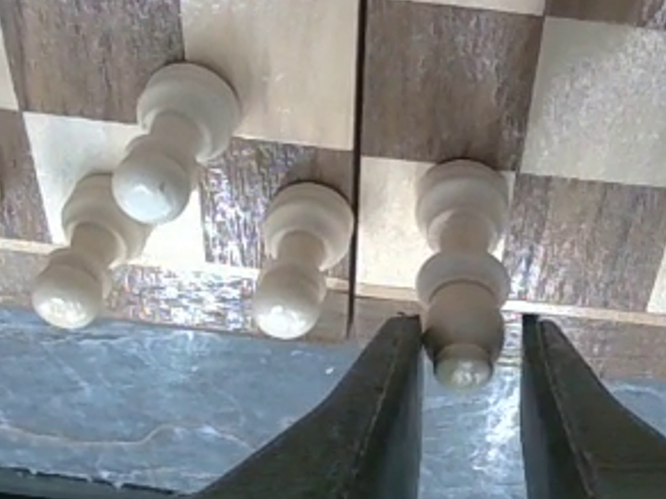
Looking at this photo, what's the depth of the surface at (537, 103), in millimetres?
160 mm
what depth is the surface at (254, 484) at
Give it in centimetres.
8.8 cm
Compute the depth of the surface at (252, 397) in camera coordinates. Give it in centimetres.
26.4 cm
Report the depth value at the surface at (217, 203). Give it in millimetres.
185 mm
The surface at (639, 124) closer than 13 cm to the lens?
no
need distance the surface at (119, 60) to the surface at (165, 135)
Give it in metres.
0.020 m
